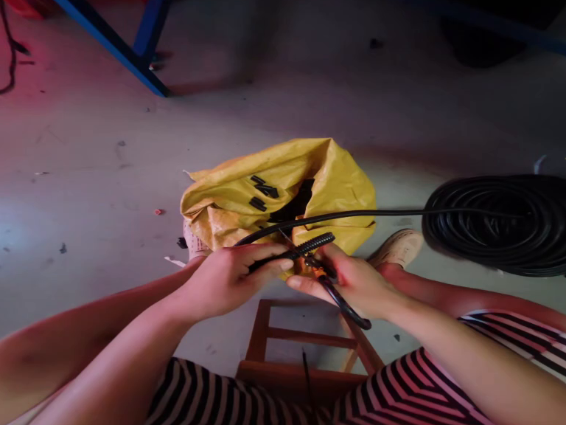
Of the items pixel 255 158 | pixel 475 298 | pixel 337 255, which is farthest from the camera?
pixel 255 158

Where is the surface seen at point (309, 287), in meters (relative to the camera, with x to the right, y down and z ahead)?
(0.029, 0.107, 0.244)

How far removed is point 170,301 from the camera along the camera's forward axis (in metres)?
0.223

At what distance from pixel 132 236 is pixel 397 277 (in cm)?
75.9

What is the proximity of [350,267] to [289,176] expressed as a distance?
1.292 feet

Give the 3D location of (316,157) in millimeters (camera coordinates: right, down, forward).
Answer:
(85, -175, 574)

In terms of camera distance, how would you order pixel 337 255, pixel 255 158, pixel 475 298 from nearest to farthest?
pixel 337 255 < pixel 475 298 < pixel 255 158

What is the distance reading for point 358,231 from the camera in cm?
57.3

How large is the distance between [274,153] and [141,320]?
0.422 metres

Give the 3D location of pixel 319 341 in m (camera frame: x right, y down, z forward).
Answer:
(0.094, 0.427, 0.557)

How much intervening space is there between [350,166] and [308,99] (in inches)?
14.48

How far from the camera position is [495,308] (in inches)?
12.26

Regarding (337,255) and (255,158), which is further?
(255,158)

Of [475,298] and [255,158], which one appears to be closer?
[475,298]

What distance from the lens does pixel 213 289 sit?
0.716 feet

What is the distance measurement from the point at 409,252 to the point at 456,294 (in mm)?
278

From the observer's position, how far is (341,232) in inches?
21.87

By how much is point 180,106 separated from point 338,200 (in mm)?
549

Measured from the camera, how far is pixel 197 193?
0.545m

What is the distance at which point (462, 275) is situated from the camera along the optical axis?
2.597 feet

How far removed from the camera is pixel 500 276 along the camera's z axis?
71.8cm

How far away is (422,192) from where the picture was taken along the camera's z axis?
0.724 m
